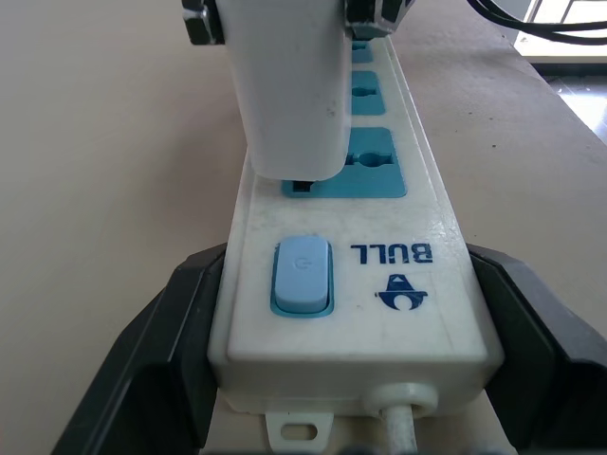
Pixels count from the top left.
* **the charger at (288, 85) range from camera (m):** 0.07
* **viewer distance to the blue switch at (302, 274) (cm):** 8
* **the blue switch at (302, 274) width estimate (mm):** 13
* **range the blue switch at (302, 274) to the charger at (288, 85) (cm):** 4
